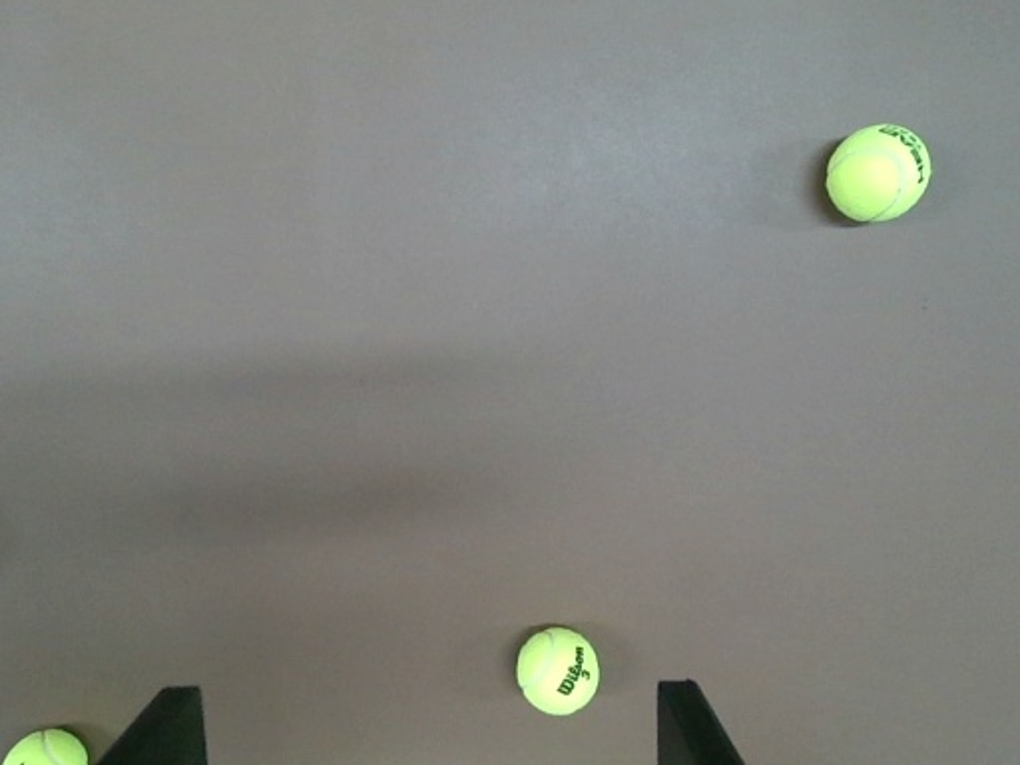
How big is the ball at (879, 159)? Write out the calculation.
True size ≈ 6.3 cm
Edges: (879, 126), (879, 220)
Size in pixels = 220 - 126 = 94 px
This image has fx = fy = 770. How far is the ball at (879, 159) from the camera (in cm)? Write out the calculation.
Depth = focal length * true size / size in pixels = 770 * 6.3 / 94 = 51.6 cm
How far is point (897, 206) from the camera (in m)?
0.534
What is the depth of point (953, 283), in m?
0.594
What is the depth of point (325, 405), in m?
0.632
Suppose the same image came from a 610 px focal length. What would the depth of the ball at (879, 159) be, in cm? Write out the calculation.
Depth = focal length * true size / size in pixels = 610 * 6.3 / 94 = 40.9 cm
